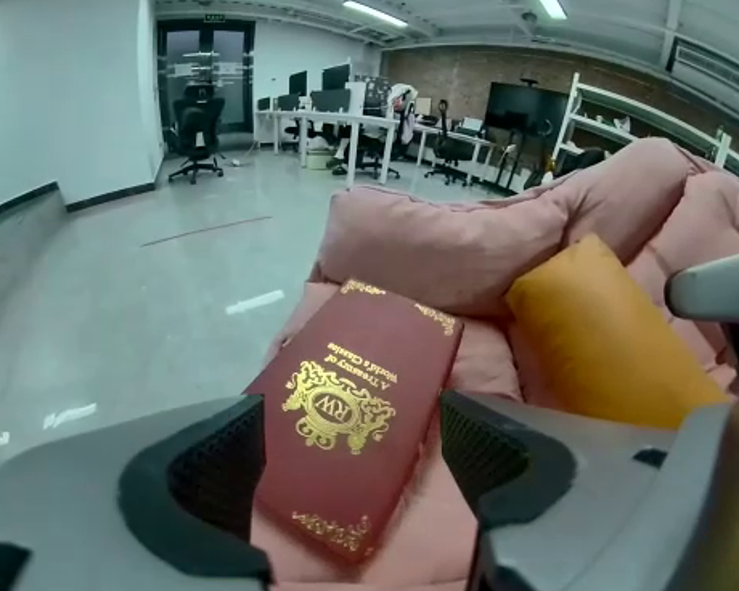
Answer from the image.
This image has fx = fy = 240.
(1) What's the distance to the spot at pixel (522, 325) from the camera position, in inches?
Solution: Estimated at 13.0 inches.
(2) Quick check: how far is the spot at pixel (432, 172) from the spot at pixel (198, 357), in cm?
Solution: About 402.2 centimeters apart.
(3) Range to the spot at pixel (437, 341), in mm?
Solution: Around 281 millimeters.
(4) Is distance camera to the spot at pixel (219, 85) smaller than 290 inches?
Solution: yes
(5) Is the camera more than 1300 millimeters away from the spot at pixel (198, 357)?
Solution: no
